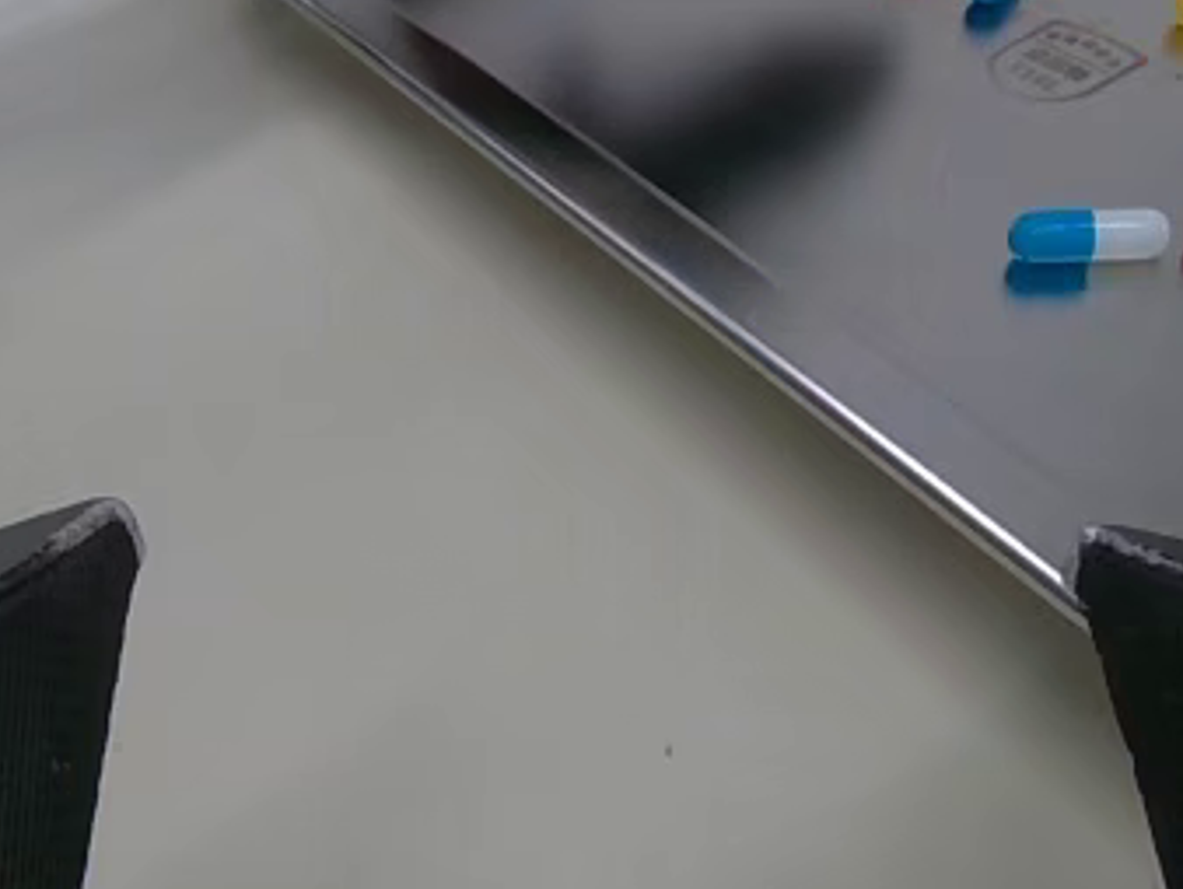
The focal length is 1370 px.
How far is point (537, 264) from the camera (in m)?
0.225
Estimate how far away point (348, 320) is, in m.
0.222
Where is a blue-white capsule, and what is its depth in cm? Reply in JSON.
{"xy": [1051, 232], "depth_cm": 19.4}
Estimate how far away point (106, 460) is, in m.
0.209
